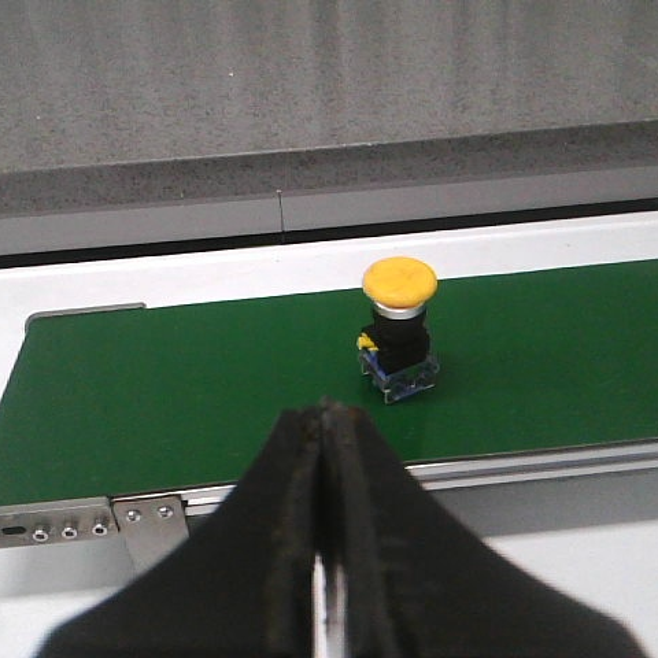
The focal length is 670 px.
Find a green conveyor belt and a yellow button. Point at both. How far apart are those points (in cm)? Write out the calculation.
Green conveyor belt: pixel (155, 398), depth ≈ 38.7 cm
Yellow button: pixel (399, 281), depth ≈ 34.8 cm
Offset across the image ≈ 15.1 cm
Depth offset = 38.7 − 34.8 = 3.9 cm
Distance = √(offset across the image² + depth offset²) = √(15.1² + 3.9²) = 15.6 cm
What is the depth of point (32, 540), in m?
0.338
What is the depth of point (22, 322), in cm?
54.9
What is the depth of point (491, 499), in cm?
40.2
